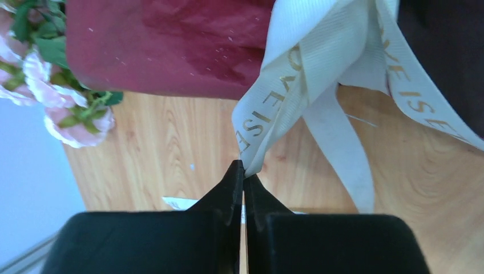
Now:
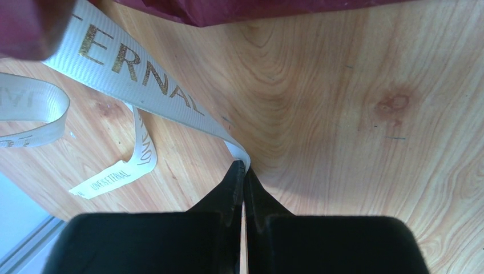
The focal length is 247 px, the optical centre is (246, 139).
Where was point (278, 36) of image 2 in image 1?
[447, 172]
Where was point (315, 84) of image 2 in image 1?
[463, 207]
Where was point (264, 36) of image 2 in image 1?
[436, 168]
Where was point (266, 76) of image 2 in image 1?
[422, 190]
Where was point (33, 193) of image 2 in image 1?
[89, 193]
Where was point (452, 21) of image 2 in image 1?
out of view
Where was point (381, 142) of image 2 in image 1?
out of view
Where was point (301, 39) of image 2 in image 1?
[466, 179]
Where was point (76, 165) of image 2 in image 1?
[171, 188]
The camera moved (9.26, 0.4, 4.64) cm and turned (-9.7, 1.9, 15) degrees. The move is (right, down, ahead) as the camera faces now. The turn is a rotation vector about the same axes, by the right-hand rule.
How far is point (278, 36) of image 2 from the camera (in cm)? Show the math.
Match in image 1: (447, 172)
Lens distortion: small
With the camera's turn undone = (447, 172) rotated by (9.7, -1.9, -15) degrees = (432, 79)
Shift in x = 432 − 278 = 154 px
Pixels from centre = 432 − 246 = 186 px
Depth = (focal length × move right − pixels from centre × move ahead) ÷ shift = (247 × 9.26 − 186 × 4.64) ÷ 154 = (2287.22 − 863.04) ÷ 154 = 1424.18 ÷ 154 = 9.2 cm
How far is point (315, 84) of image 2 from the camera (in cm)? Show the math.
Match in image 1: (463, 207)
Lens distortion: small
With the camera's turn undone = (463, 207) rotated by (9.7, -1.9, -15) degrees = (451, 108)
Shift in x = 451 − 315 = 136 px
Pixels from centre = 451 − 246 = 205 px
Depth = (focal length × move right − pixels from centre × move ahead) ÷ shift = (247 × 9.26 − 205 × 4.64) ÷ 136 = (2287.22 − 951.2) ÷ 136 = 1336.02 ÷ 136 = 9.8 cm
